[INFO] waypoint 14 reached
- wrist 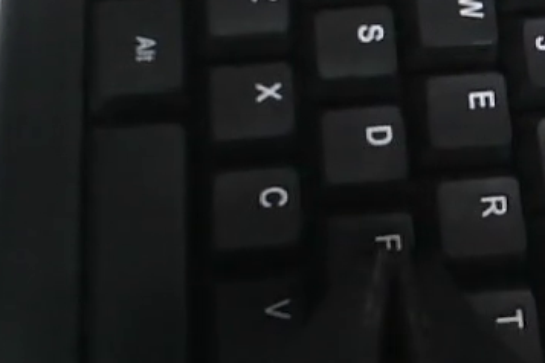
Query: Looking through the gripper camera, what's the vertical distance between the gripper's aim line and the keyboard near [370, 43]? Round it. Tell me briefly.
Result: 4 cm up relative to the gripper axis.
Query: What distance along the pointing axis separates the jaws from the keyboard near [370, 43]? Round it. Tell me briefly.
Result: Around 3 cm forward.
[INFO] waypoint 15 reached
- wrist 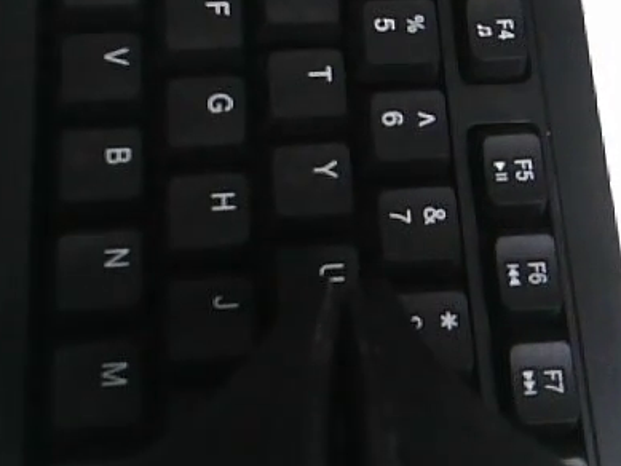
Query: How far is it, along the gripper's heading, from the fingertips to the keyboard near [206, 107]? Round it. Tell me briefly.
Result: About 4 cm along the axis.
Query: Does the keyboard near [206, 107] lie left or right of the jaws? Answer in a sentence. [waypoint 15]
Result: That's left.
